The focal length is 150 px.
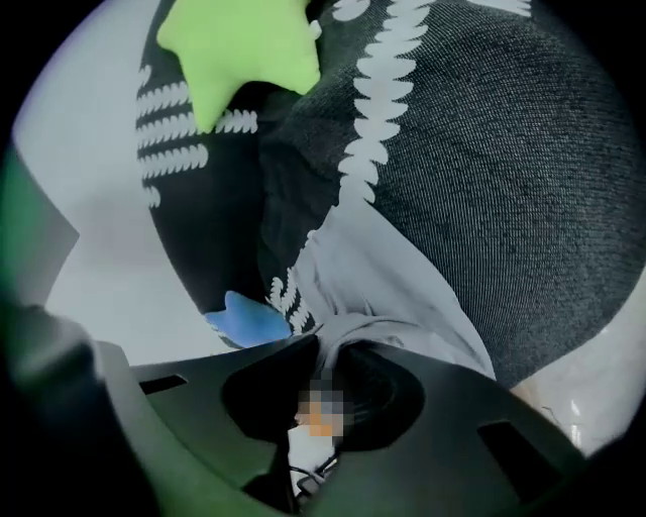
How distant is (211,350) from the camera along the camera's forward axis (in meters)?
0.700

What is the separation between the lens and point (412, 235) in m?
0.111

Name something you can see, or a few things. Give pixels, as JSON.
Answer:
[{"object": "shorts", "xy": [373, 294]}]

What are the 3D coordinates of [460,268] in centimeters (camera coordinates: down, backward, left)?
(0.6, -8.9, -9.7)

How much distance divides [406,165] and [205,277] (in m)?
0.534

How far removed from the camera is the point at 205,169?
0.242 metres

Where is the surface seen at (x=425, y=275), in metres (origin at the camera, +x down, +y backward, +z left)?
(0.014, -0.119, -0.087)

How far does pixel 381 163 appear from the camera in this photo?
0.105 meters

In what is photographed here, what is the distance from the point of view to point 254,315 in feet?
1.412

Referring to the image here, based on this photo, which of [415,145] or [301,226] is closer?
[415,145]

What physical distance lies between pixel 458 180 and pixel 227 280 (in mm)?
542

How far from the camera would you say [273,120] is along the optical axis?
0.184m

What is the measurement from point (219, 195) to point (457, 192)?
0.400 meters

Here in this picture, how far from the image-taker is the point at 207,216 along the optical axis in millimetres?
304

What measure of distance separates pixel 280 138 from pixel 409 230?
21.4 cm

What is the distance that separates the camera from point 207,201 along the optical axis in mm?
284

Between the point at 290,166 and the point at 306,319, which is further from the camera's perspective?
the point at 306,319

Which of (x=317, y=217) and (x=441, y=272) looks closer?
(x=441, y=272)
